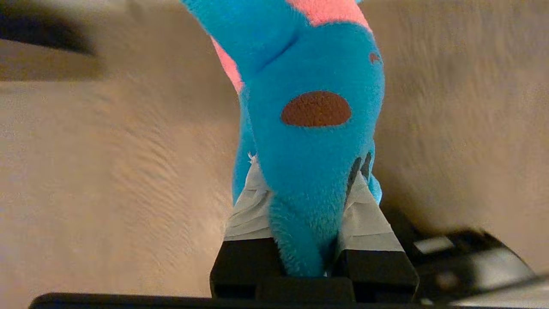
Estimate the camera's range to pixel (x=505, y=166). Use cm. 74.6 centimetres, roughly.
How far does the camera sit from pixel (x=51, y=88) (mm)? About 483 millimetres from the camera.
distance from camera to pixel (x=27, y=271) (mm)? I'd estimate 566 millimetres.
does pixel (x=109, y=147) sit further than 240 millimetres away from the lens yes
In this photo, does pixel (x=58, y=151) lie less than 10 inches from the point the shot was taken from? no
